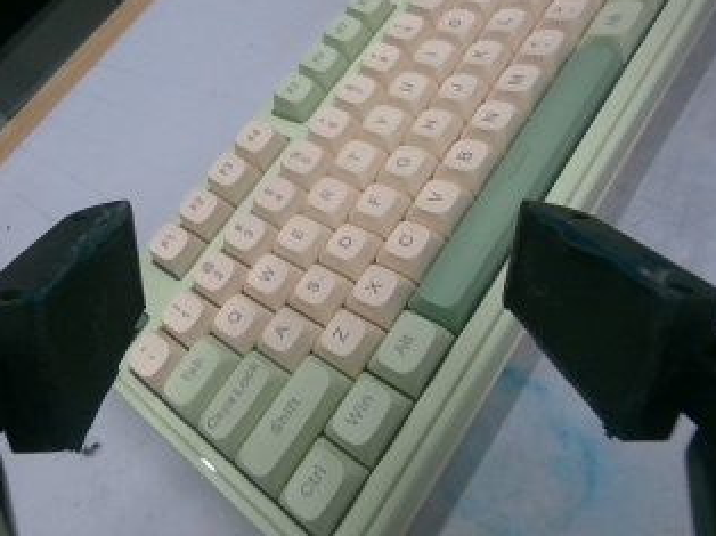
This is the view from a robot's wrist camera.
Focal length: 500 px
- Measure the width of the green key at <418, 340> from the image.
- 1.6 cm.
- How far away does the green key at <418, 340> sit from the point where this was shot?
- 14.6 cm.
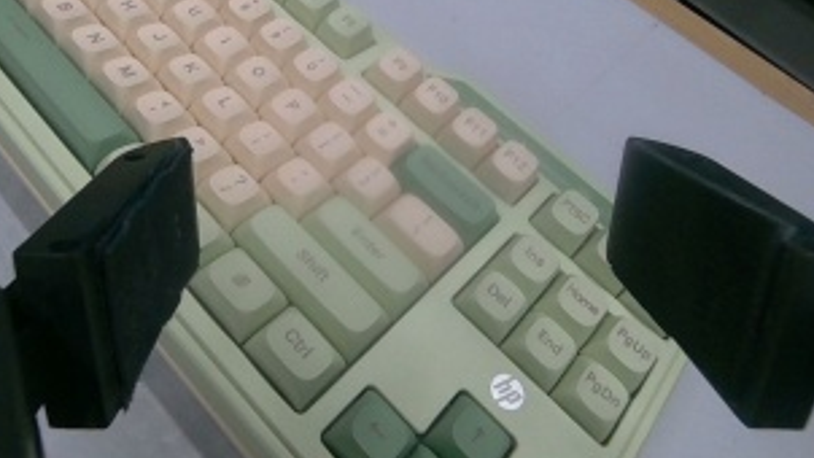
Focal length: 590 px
- Measure the width of the Ctrl key at <297, 359> from the image.
- 2.2 cm.
- How far away does the keyboard sit from the point where this was shot?
- 17.0 cm.
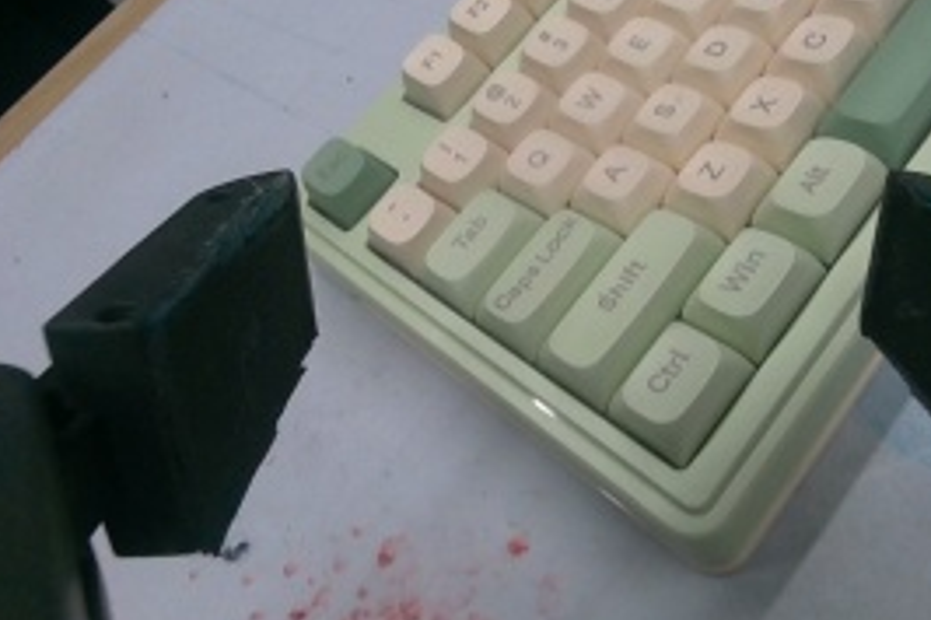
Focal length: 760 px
- How far away does the green key at <344, 176> sit from the point where this was shot?
- 18.6 cm.
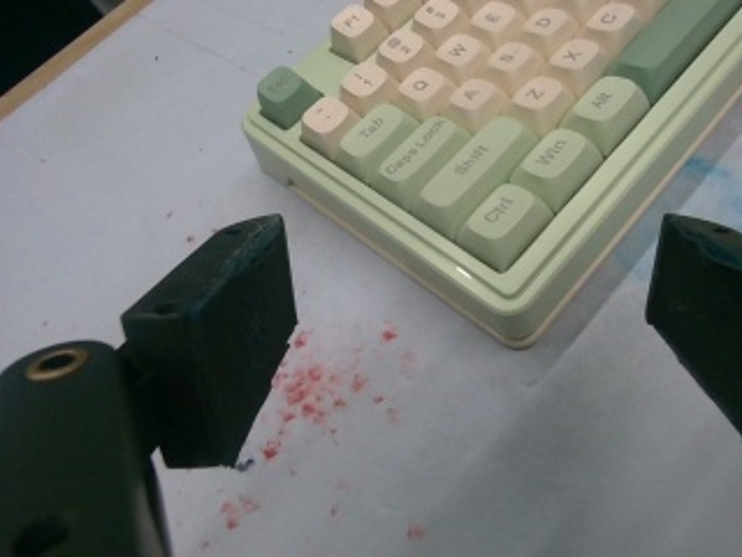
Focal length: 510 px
- How far away does the green key at <286, 93> sit from the point where this was shot?
- 18.0 cm.
